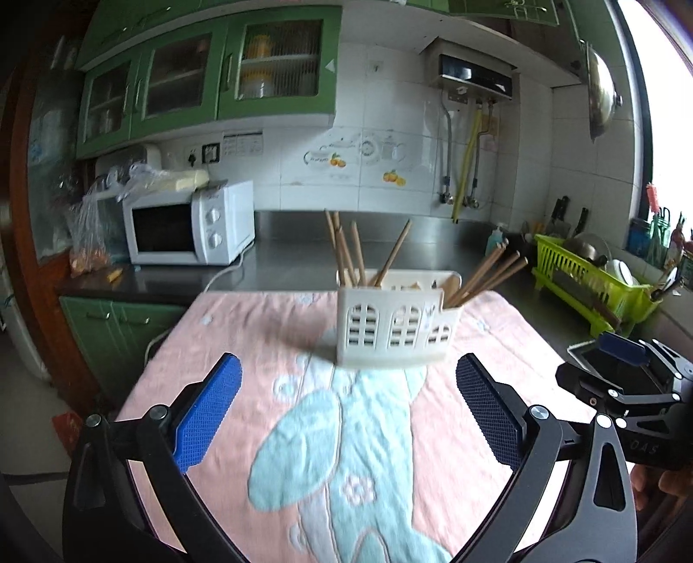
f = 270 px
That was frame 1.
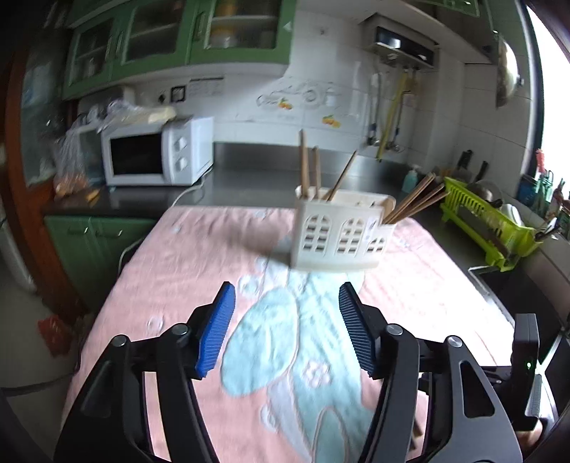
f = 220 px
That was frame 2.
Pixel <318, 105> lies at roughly 97.5 centimeters from the camera.
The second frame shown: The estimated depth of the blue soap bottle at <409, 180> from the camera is 102.6 centimeters.
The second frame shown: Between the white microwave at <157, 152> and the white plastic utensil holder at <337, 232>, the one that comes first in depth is the white plastic utensil holder.
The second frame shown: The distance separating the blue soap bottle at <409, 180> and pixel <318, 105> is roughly 61.6 centimeters.
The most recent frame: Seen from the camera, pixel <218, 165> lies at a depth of 106.4 centimeters.
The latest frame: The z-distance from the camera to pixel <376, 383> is 22.3 centimeters.
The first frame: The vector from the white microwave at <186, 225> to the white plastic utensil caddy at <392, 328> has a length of 71.3 centimeters.
